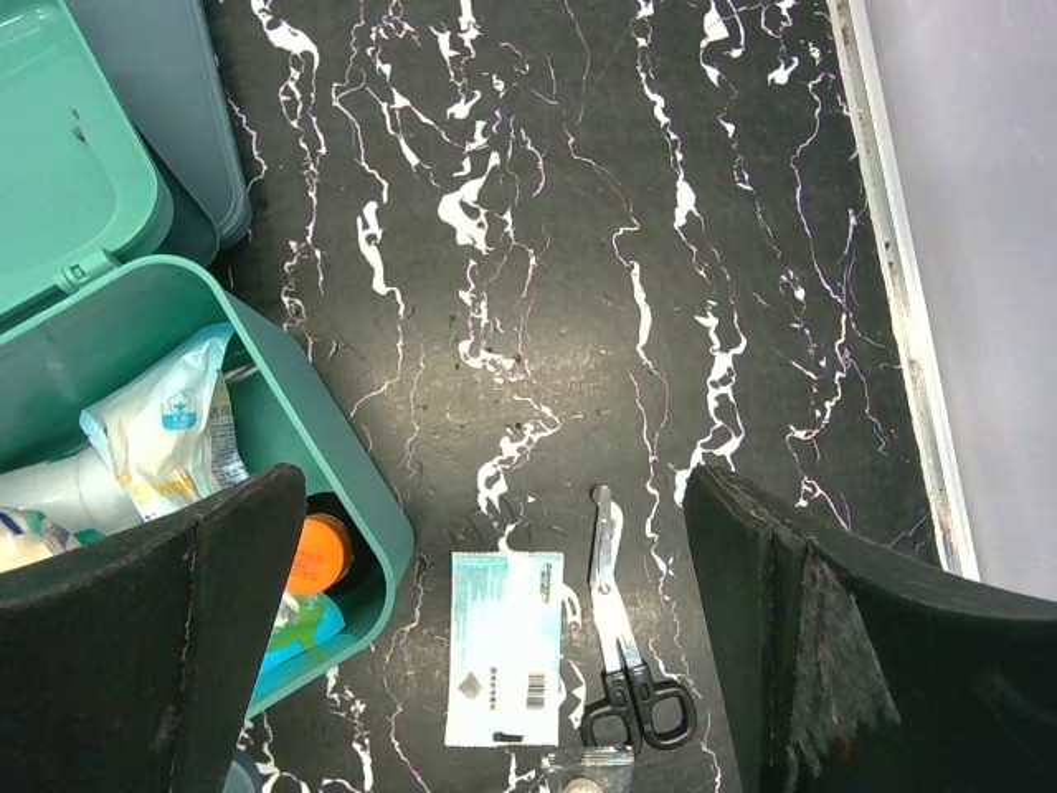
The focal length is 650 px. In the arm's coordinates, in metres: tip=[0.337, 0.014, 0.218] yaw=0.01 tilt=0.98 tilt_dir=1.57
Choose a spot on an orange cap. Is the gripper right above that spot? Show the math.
Orange cap: pixel (324, 549)
Spot straight below the gripper: (494, 473)
Error right in the picture ≈ -0.063 m
Error up in the picture ≈ -0.028 m
Picture right, in the arm's axes = (cos(yaw), sin(yaw)) = (cos(0.01), sin(0.01)) = (1.000, 0.010)
Picture up, in the arm's axes = (-sin(yaw), cos(yaw)) = (-0.010, 1.000)
Move = error right × picture right + error up × picture up = -0.063 × (1.000, 0.010) + (-0.028) × (-0.010, 1.000) = (-0.063, -0.029) m
New position = tip + move = (0.337, 0.014) + (-0.063, -0.029) = (0.274, -0.015) m
Distance to move = √((-0.063)² + (-0.029)²) = 0.069 m
Lined up (within 0.02 m)? 0.069 ≥ 0.02, so no
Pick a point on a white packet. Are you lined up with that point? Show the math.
White packet: pixel (162, 430)
Spot straight below the gripper: (494, 473)
Error right in the picture ≈ -0.136 m
Error up in the picture ≈ 0.017 m
Picture right, in the arm's axes = (cos(yaw), sin(yaw)) = (cos(0.01), sin(0.01)) = (1.000, 0.010)
Picture up, in the arm's axes = (-sin(yaw), cos(yaw)) = (-0.010, 1.000)
Move = error right × picture right + error up × picture up = -0.136 × (1.000, 0.010) + 0.017 × (-0.010, 1.000) = (-0.136, 0.016) m
New position = tip + move = (0.337, 0.014) + (-0.136, 0.016) = (0.201, 0.030) m
Distance to move = √((-0.136)² + 0.016²) = 0.137 m
Lined up (within 0.02 m)? 0.137 ≥ 0.02, so no
